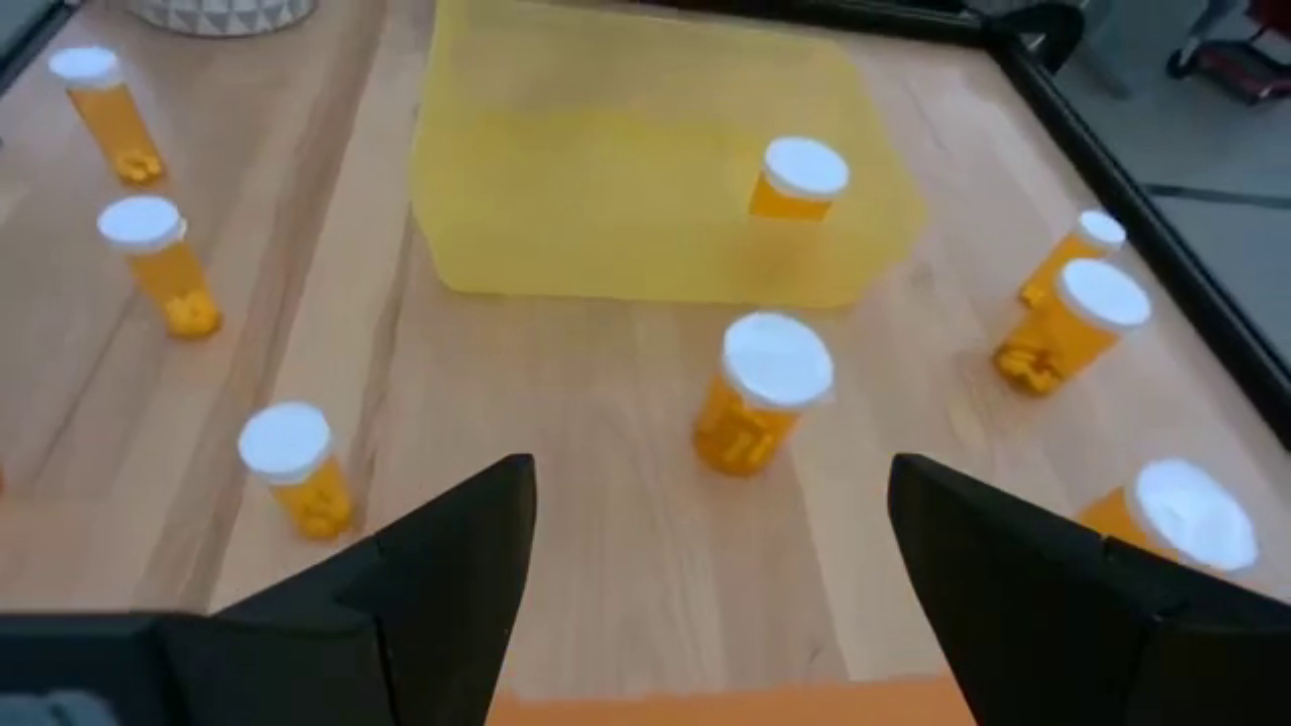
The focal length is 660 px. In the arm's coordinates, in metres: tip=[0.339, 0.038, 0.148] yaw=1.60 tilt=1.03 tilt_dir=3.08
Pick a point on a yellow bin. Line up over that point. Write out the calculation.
Yellow bin: at (646, 170)
Going straight down, the gripper lands at: (614, 690)
Error right in the picture: about 0.010 m
Error up in the picture: about 0.303 m
Picture right, in the arm's axes = (cos(yaw), sin(yaw)) = (cos(1.60), sin(1.60)) = (-0.029, 1.000)
Picture up, in the arm's axes = (-sin(yaw), cos(yaw)) = (-1.000, -0.029)
Move = error right * picture right + error up * picture up = 0.010 * (-0.029, 1.000) + 0.303 * (-1.000, -0.029) = (-0.303, 0.001) m
New position = tip + move = (0.339, 0.038) + (-0.303, 0.001) = (0.036, 0.039) m
Length of the move = sqrt((-0.303)^2 + 0.001^2) = 0.303 m
Already lined up (within 0.02 m)? 0.303 >= 0.02, so no
